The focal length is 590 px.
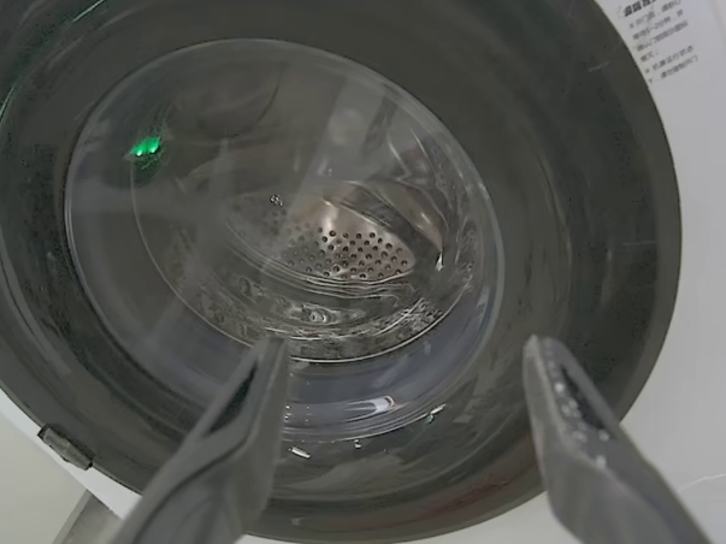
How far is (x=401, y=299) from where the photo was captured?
0.459 m

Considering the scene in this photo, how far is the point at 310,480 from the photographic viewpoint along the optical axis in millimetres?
480

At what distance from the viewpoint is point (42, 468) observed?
4.354ft

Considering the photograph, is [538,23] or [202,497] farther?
[538,23]

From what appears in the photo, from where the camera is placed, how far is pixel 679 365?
0.431 meters

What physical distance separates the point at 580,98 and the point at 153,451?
16.02 inches

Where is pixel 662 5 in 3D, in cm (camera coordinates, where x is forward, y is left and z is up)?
(32.3, -16.3, 14.5)

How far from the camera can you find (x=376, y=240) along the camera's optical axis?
1.458 feet

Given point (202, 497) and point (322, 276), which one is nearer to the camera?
point (202, 497)

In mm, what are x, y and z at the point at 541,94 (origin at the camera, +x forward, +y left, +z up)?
(314, -93, 93)

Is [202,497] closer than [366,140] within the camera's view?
Yes

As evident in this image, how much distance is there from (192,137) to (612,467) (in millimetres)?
379

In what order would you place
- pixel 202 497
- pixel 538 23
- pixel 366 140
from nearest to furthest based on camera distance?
pixel 202 497 < pixel 538 23 < pixel 366 140

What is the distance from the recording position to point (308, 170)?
42.1 centimetres

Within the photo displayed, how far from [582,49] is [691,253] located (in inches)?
6.81

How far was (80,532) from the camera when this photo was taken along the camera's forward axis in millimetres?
1346

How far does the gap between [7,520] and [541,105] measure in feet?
4.494

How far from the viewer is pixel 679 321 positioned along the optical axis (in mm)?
413

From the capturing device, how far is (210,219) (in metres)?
0.447

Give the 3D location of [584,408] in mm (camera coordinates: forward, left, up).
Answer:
(95, -37, -23)

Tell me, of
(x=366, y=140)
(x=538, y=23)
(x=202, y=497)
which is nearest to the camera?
(x=202, y=497)

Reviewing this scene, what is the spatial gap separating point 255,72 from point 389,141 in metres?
0.092

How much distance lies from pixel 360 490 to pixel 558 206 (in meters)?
0.276
